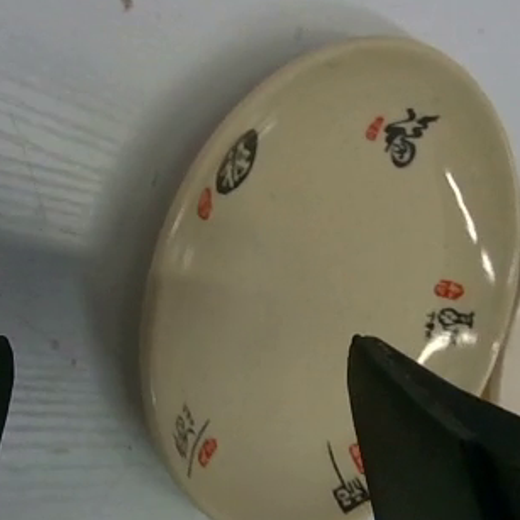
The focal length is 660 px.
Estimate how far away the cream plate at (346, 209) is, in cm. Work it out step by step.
Physical span ~ 13.5 cm
Opposite edges: (166, 458), (489, 105)
Span in the image = sqrt((489 - 166)**2 + (458 - 105)**2) = 478 px
Depth = focal length * physical span / span in the image = 660 * 13.5 / 478 = 18.6 cm
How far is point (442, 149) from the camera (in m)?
0.20
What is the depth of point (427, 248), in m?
0.20
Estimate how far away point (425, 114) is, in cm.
18.5
